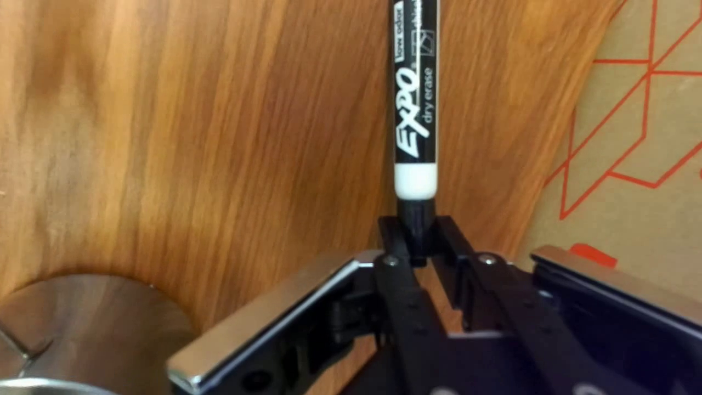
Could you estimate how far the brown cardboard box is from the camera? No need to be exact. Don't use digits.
Eighteen centimetres
